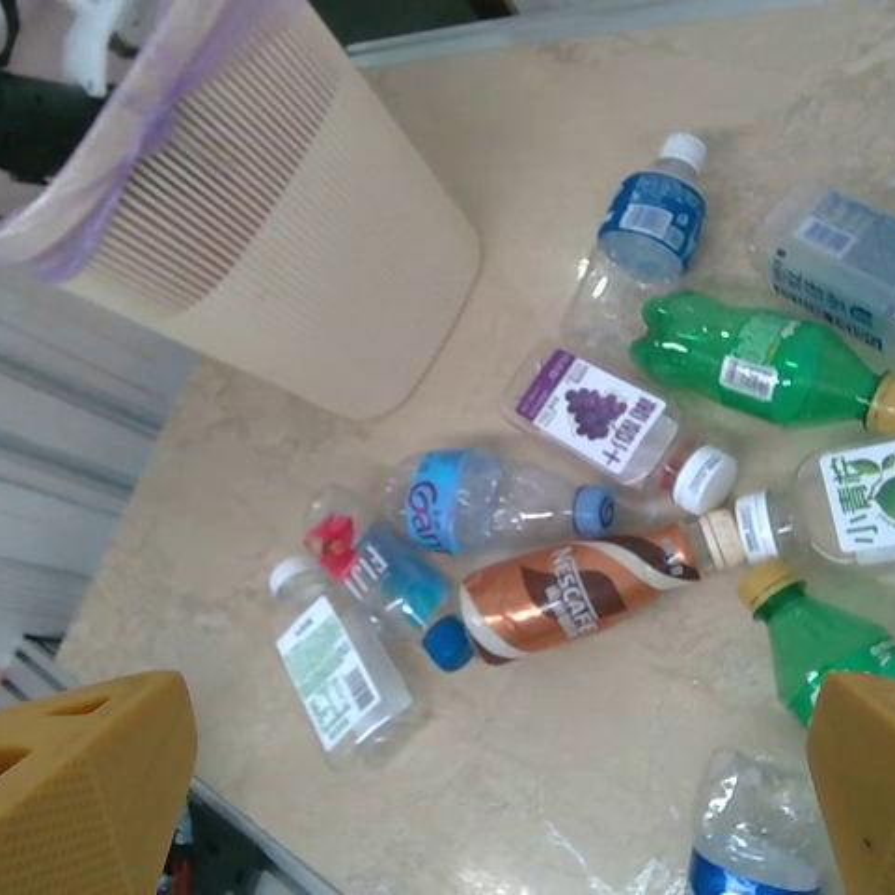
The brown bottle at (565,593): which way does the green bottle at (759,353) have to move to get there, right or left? left
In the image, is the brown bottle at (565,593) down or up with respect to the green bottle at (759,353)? down
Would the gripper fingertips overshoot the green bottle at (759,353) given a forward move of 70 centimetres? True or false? true
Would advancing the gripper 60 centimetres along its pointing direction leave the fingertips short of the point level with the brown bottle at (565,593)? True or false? false
